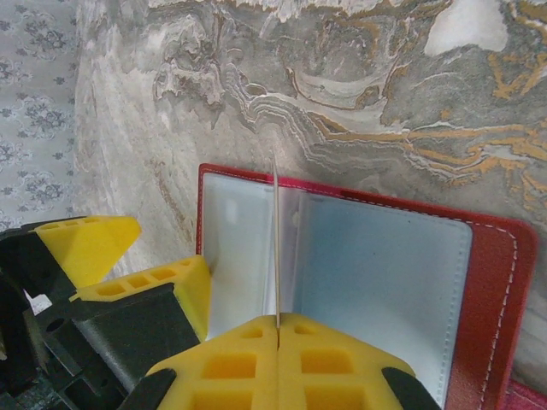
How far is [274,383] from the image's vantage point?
60 millimetres

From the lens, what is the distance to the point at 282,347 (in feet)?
0.237

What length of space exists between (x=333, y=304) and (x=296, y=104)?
0.271 feet

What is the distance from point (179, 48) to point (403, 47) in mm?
166

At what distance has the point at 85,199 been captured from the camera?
0.441 metres

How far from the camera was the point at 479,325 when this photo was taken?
0.088m

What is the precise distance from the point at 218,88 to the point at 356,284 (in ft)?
0.431

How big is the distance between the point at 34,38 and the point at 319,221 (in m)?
0.559

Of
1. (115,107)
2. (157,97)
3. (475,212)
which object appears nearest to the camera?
(475,212)

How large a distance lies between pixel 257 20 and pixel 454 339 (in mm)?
154

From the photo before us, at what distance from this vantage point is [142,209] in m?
0.283

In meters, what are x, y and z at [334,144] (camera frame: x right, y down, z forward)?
(0.023, -0.023, 0.127)

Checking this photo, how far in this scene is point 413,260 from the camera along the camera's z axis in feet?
0.332

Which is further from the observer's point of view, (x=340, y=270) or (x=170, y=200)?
(x=170, y=200)

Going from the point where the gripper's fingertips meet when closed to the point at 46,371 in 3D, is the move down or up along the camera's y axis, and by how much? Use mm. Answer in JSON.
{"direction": "down", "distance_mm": 30}

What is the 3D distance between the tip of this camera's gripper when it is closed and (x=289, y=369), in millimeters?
30

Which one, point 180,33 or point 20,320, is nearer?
point 20,320

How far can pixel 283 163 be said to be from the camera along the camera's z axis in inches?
5.85

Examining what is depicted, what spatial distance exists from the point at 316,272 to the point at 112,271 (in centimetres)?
30.0

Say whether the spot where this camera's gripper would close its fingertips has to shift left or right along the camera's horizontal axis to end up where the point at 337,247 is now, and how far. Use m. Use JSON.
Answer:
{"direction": "right", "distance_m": 0.022}

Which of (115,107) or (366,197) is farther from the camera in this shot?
(115,107)

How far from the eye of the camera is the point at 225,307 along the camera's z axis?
177mm

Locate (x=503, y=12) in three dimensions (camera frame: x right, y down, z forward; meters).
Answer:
(0.058, -0.049, 0.084)

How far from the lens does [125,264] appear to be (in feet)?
1.063

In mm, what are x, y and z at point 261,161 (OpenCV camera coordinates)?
(-6, -21, 160)

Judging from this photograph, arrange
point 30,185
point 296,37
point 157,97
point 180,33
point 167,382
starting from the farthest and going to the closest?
point 30,185 > point 157,97 > point 180,33 > point 296,37 > point 167,382

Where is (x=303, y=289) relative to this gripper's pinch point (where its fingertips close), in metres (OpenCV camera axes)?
(0.011, -0.001, 0.043)
